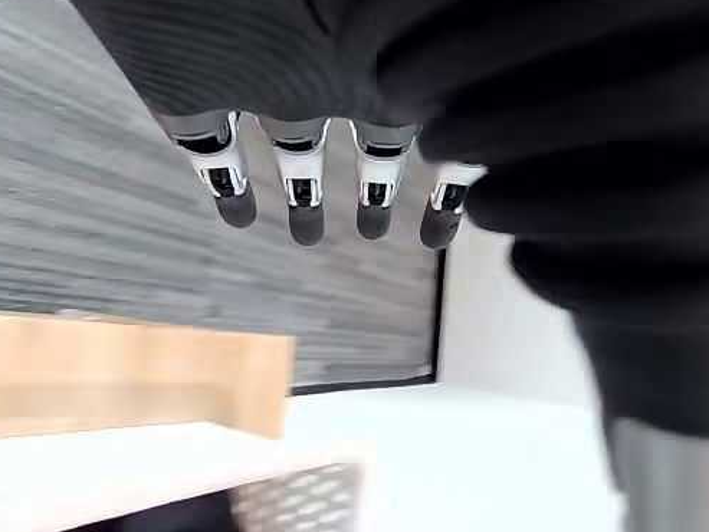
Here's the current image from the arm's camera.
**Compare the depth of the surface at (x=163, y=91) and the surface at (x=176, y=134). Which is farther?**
The surface at (x=176, y=134).

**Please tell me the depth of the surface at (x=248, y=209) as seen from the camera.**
7.1 inches.

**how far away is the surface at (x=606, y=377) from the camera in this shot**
3.4 inches.

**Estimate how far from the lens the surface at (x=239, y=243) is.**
34.6 inches.

